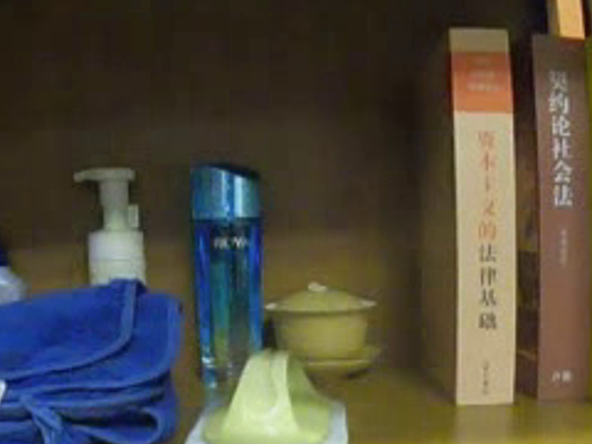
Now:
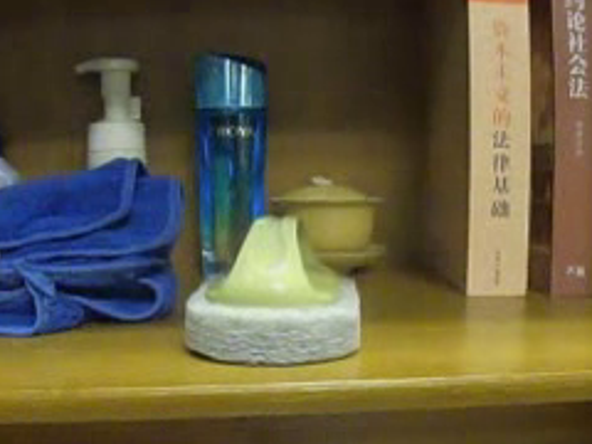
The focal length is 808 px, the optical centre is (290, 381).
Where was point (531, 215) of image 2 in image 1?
[518, 324]
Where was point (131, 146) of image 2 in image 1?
[130, 257]
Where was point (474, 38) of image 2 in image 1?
[460, 150]
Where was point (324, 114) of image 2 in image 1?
[318, 214]
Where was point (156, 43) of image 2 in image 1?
[152, 143]
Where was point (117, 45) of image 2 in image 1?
[113, 150]
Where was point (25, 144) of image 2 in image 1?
[28, 250]
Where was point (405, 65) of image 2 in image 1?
[397, 160]
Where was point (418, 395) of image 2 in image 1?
out of view
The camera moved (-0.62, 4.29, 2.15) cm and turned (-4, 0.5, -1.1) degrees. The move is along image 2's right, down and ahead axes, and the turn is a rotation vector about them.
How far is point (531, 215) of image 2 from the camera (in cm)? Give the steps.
In image 1: (518, 324)
Lens distortion: too large to triangulate
Estimated depth ≈ 49.7 cm
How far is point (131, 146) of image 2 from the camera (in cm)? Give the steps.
In image 1: (130, 257)
Lens distortion: too large to triangulate
Estimated depth ≈ 55.9 cm
